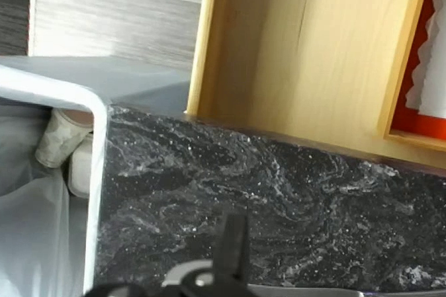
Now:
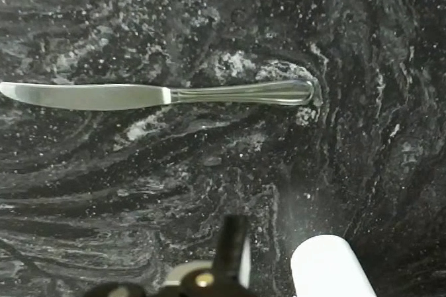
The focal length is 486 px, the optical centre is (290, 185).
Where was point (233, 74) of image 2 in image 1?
[413, 282]
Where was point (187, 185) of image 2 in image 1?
out of view
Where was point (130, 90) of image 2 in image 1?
[334, 292]
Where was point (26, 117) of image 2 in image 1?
out of view
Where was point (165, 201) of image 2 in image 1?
out of view
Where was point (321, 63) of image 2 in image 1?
out of view
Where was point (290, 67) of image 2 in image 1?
out of view
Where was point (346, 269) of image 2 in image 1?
out of view
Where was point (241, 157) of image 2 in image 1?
out of view
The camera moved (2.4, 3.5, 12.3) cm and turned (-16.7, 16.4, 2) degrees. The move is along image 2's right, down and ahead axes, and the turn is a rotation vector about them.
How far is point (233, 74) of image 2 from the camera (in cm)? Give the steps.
In image 1: (413, 282)
Lens distortion: small
Without the rotation = (413, 282) rotated by (16.7, -16.4, -2) degrees = (270, 136)
Shift in y = 136 - 74 = 62 px
Pixels from centre = 136 - 185 = -49 px
Depth = (focal length · move down - pixels from centre · move ahead) / shift = (486 · 3.5 - (-49) · 12.3) / 62 = (1701 - (-602.7)) / 62 = 2303.7 / 62 = 37.2 cm
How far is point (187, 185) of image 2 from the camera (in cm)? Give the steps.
In image 1: out of view, so can't triangulate
Estimated depth ≈ 42.0 cm
